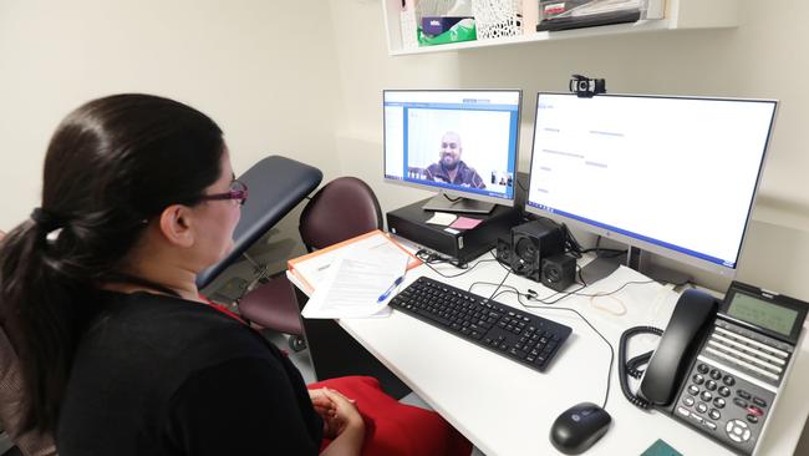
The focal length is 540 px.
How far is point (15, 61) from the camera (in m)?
1.941
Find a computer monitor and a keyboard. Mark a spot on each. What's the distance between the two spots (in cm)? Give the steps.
Computer monitor: pixel (654, 171), depth ~ 113.8 cm
Keyboard: pixel (484, 322), depth ~ 117.4 cm
Difference in the image plane ~ 47.3 cm
Depth difference = 117.4 - 113.8 = 3.6 cm
Straight-line distance = sqrt(difference in the image plane**2 + depth difference**2) = sqrt(47.3**2 + 3.6**2) = 47.4 cm
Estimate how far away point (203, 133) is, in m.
0.834
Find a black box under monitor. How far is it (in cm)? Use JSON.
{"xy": [453, 238], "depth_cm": 144.9}
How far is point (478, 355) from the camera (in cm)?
111.1
